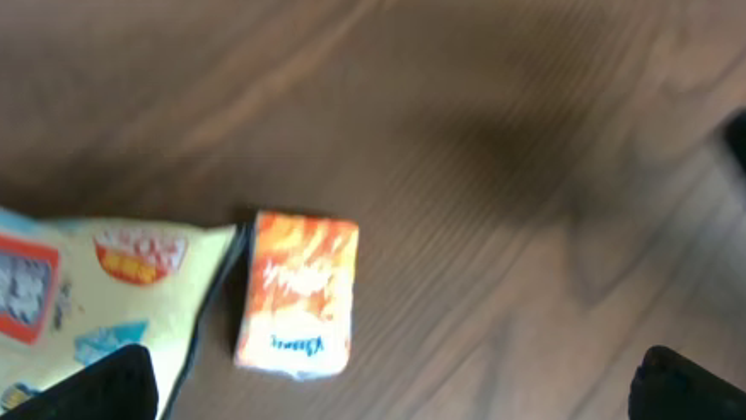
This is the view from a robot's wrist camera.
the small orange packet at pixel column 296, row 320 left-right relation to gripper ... left
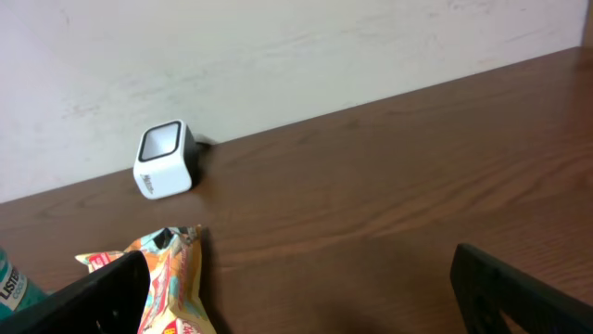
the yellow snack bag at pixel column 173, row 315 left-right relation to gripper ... left
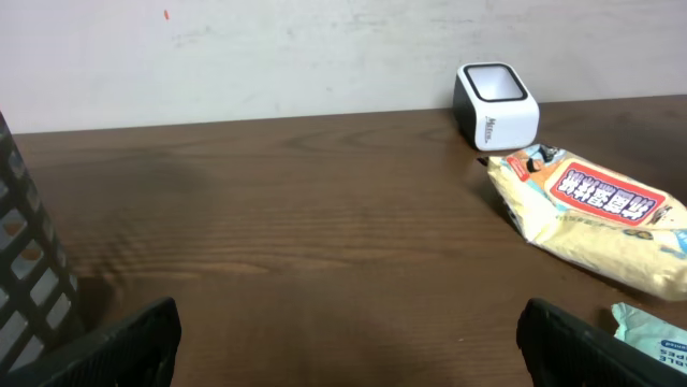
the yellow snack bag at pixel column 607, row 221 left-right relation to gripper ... right
